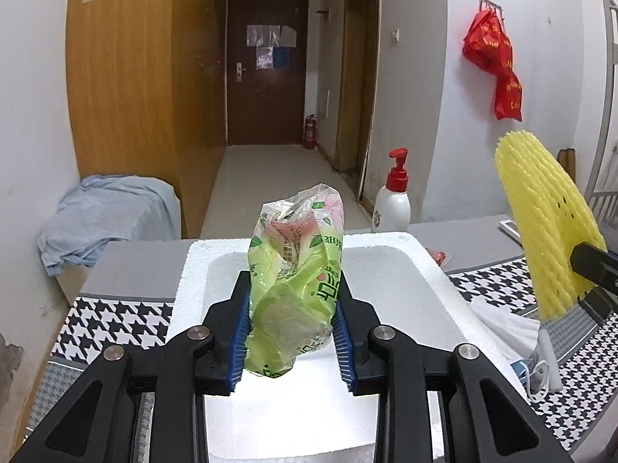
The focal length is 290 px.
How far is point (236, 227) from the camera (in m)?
1.947
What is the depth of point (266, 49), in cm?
327.0
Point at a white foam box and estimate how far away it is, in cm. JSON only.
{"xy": [304, 412], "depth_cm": 21.1}
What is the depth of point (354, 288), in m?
0.222
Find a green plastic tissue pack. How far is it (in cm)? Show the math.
Position in the image: (294, 255)
Edges: (250, 277), (338, 283)
Size in the image = √((338 - 250)² + (283 - 277)²) = 88 px
Real size ≈ 3.3 cm
Distance = focal length × real size / size in the image = 290 × 3.3 / 88 = 10.9 cm
